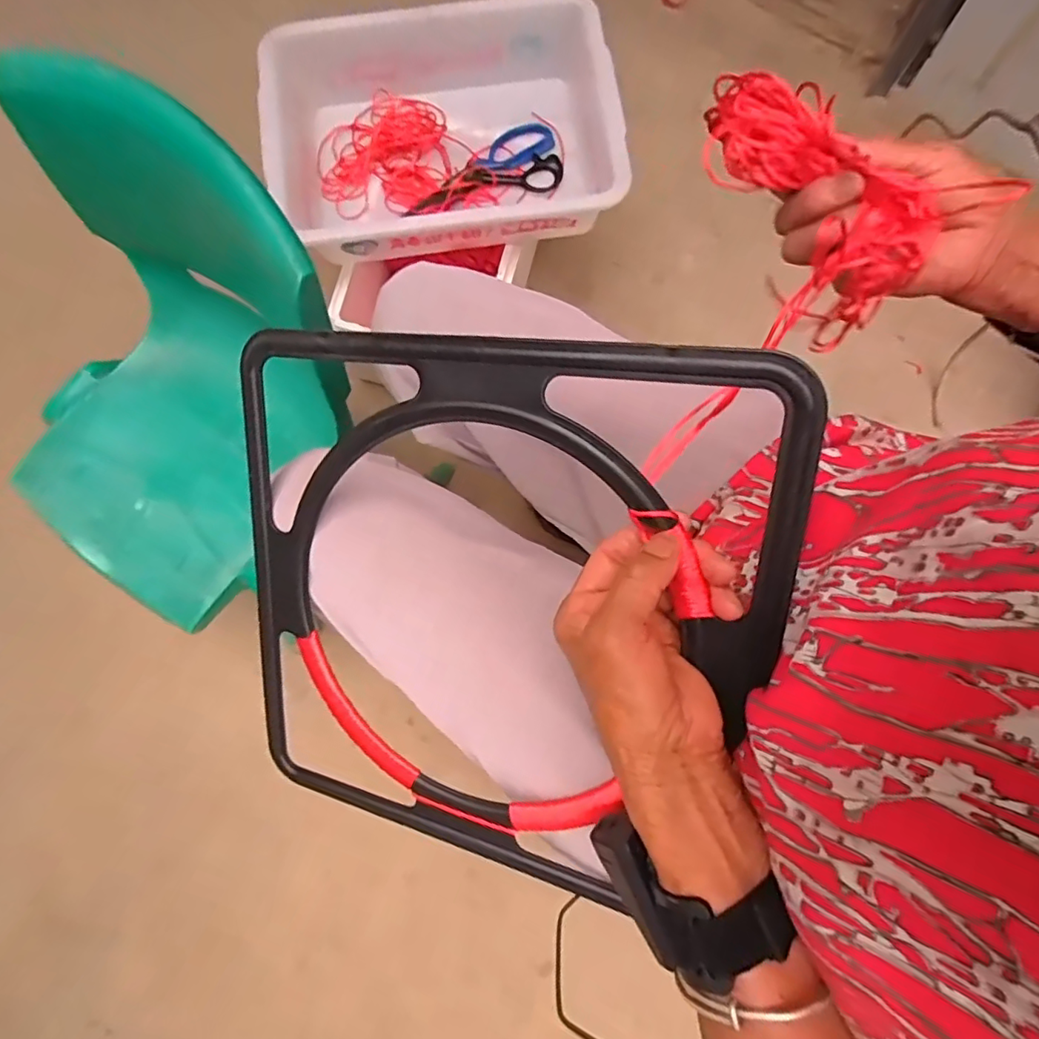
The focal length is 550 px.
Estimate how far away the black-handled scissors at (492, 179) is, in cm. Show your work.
Edges: (407, 210), (558, 186)
Physical span parallel to the image plane: about 20.0 cm
Apparent span = sqrt((558 - 407)^2 + (210 - 186)^2) = 153 px
Distance = focal length * physical span / apparent span = 550 * 20.0 / 153 = 71.9 cm
